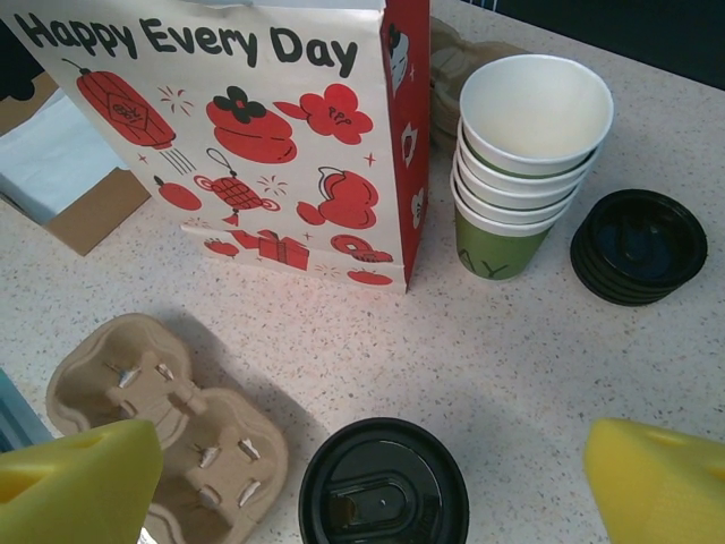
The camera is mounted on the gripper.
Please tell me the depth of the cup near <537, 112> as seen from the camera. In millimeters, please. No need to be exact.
roughly 298mm
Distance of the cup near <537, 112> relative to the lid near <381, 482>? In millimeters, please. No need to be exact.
roughly 252mm
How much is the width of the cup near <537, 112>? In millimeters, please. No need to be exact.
roughly 85mm
